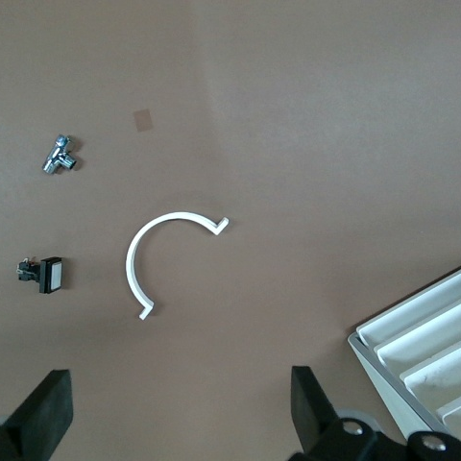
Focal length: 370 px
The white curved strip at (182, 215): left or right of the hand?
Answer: Left
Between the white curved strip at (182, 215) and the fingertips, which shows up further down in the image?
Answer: The fingertips
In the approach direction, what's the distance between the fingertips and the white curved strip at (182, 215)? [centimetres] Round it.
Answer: 39 centimetres
